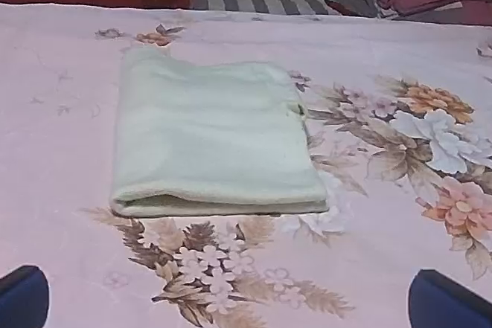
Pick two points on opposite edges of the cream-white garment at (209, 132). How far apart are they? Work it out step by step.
Physical size: about 17.7 cm
Edges: (114, 132), (306, 132)
Size in pixels = 306 - 114 = 192 px
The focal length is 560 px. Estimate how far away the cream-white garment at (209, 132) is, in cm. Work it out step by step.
Distance = focal length * physical size / size in pixels = 560 * 17.7 / 192 = 51.6 cm
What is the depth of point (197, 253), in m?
0.404
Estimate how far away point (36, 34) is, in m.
0.747
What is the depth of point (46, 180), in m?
0.465
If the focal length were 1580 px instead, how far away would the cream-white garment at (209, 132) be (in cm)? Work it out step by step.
Distance = focal length * physical size / size in pixels = 1580 * 17.7 / 192 = 145.7 cm
